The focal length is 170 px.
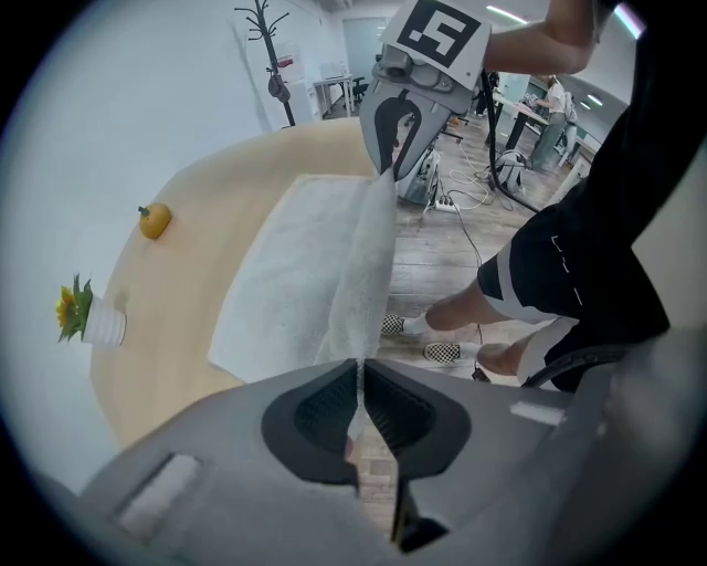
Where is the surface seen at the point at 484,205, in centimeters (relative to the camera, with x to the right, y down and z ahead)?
(102.6, -58.9, 107.7)

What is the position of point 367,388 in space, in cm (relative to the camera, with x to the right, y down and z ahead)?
(0.8, 7.5, 10.2)

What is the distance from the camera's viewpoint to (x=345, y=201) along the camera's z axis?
21.5cm

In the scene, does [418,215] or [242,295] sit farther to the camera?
[418,215]

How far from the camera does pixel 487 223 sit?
39.71 inches

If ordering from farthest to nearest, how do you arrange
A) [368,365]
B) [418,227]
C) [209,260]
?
1. [418,227]
2. [209,260]
3. [368,365]

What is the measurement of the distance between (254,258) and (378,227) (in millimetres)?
155

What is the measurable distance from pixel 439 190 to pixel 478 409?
1323 millimetres

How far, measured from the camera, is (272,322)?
0.15 meters

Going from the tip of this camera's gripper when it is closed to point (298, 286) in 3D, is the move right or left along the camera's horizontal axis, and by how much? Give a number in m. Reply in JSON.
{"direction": "left", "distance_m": 0.068}

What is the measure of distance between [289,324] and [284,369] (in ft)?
0.14

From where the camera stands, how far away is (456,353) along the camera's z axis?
71.4cm

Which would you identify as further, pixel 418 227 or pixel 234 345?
pixel 418 227

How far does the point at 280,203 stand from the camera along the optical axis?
22.9 centimetres

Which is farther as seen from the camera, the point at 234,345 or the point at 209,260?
the point at 209,260

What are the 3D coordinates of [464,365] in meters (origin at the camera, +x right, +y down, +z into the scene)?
(0.562, 0.451, 0.718)

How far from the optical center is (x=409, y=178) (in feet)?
3.22

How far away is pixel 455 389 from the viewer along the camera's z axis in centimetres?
5.8

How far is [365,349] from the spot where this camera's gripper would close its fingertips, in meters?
0.01

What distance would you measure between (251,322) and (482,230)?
135.9 cm

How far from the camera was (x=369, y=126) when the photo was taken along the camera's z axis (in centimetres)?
15.6

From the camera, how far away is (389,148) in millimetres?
173

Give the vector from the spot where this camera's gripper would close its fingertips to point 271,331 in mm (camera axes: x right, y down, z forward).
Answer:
(-92, -1, 41)

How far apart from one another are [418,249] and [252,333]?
1012 millimetres

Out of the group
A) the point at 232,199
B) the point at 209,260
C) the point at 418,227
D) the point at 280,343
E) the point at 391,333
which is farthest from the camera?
the point at 418,227

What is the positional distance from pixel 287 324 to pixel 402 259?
3.034ft

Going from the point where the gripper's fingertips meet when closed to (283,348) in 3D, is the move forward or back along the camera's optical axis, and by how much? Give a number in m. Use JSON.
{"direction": "forward", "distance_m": 0.033}
